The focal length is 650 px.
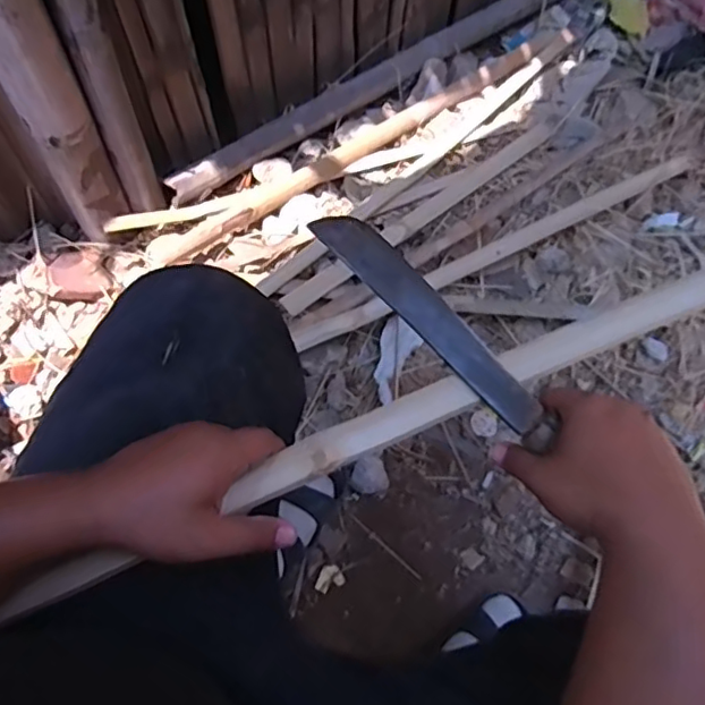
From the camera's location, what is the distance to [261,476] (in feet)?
1.413

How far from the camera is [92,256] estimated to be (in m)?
0.895

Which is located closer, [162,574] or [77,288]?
[162,574]

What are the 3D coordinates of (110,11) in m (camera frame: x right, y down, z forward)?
(-0.274, -0.381, 0.717)

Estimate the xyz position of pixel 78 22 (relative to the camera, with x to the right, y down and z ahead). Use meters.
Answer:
(-0.286, -0.341, 0.659)

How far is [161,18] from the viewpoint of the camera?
2.485 ft

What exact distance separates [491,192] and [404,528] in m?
0.523

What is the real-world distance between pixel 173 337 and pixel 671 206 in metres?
0.848

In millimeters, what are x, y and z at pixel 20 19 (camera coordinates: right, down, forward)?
(-332, -331, 629)

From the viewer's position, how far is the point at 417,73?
1.049 m

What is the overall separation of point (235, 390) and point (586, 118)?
873 millimetres

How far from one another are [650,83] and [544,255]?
369 mm

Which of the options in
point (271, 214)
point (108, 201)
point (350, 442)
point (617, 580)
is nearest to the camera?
point (617, 580)

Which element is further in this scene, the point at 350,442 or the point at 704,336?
the point at 704,336

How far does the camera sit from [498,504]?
2.794 ft

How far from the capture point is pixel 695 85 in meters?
1.102

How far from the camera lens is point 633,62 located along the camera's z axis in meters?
1.150

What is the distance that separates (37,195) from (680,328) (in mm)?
915

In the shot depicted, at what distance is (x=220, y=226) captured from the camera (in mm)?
881

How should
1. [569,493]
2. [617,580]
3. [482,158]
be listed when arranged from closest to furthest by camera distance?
[617,580] < [569,493] < [482,158]

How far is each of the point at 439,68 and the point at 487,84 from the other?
85 mm

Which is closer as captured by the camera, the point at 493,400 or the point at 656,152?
the point at 493,400

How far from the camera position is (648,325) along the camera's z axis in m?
0.475
